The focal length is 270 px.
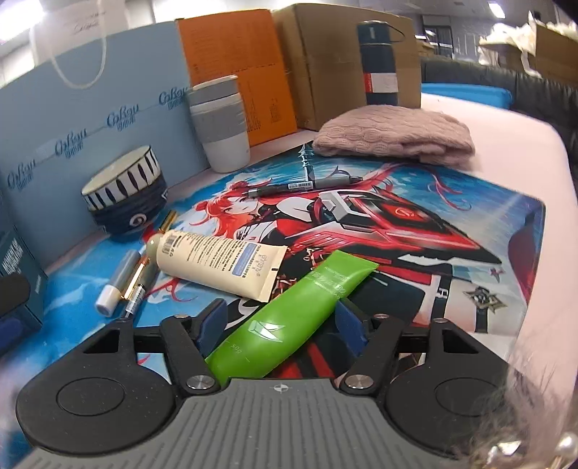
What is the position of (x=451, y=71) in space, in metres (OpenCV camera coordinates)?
(0.892, -0.877, 0.985)

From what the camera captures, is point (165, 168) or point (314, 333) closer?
point (314, 333)

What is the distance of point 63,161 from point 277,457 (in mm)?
402

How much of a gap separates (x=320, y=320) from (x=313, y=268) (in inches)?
2.29

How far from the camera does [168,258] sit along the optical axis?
0.20 m

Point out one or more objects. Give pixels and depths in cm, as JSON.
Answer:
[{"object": "green tube", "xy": [293, 318], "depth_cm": 14.1}, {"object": "orange pen", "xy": [139, 272], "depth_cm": 22.0}, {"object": "printed mat", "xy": [415, 231], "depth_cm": 21.1}, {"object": "dark thermos", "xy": [379, 61], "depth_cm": 38.1}, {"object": "blue-grey glue stick", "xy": [116, 281], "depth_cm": 20.4}, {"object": "pink knitted cloth", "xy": [394, 137], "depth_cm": 30.8}]

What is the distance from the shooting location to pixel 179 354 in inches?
2.71

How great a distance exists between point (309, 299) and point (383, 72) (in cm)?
44.8

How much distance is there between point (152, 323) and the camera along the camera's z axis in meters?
0.18

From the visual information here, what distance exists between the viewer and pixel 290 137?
1.653 feet

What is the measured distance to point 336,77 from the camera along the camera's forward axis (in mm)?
462

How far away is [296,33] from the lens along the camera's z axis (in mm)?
395

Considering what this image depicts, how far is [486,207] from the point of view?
0.22 meters

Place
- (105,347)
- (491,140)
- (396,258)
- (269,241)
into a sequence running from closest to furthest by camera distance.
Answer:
(105,347) → (396,258) → (269,241) → (491,140)

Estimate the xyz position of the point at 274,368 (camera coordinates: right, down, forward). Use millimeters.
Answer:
(-2, 66, 128)

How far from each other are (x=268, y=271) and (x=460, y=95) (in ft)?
3.64

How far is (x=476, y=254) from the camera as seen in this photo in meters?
0.17

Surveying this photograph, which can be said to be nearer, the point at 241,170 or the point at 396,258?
the point at 396,258
